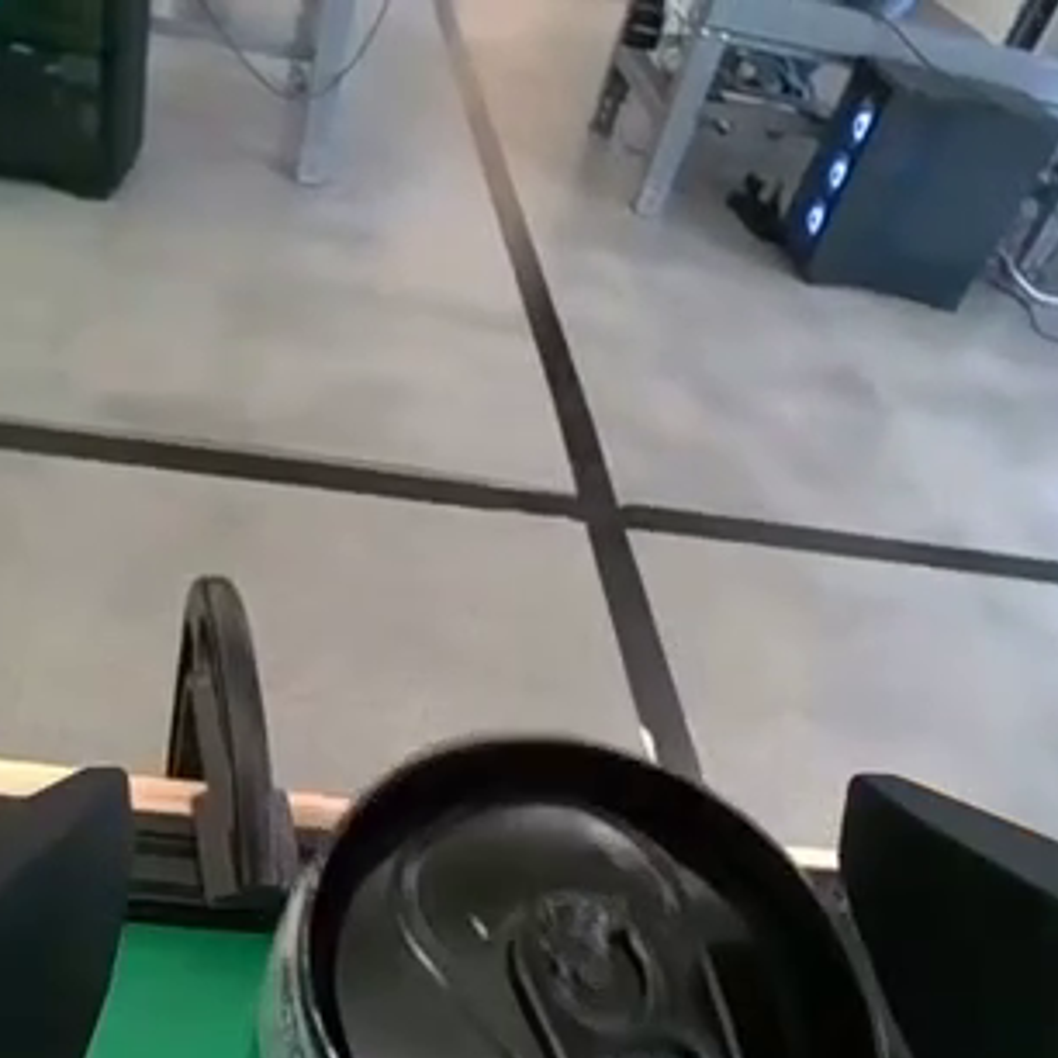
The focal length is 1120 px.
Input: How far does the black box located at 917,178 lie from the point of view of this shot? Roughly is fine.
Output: 283 centimetres
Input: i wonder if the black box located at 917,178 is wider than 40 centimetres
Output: Yes
